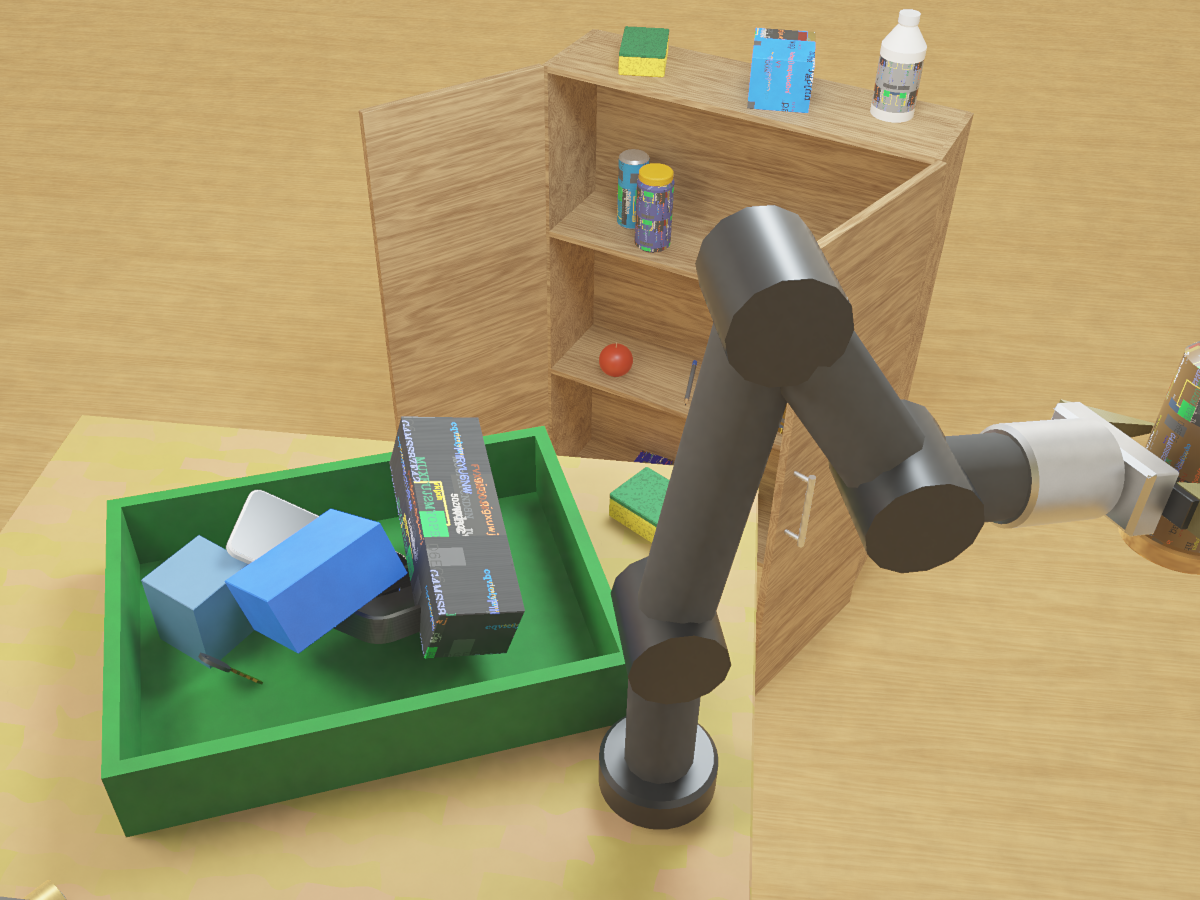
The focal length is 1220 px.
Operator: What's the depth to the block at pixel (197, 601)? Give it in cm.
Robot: 98.5
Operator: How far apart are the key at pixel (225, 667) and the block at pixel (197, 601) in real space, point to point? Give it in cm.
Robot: 5.8
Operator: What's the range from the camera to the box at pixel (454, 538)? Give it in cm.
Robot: 98.7
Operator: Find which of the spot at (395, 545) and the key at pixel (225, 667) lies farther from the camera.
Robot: spot at (395, 545)
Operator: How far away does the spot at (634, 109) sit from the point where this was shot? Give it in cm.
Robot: 214.5
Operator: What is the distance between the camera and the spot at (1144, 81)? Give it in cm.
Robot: 422.0
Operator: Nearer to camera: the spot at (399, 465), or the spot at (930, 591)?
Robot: spot at (399, 465)
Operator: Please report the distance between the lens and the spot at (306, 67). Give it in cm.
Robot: 418.7
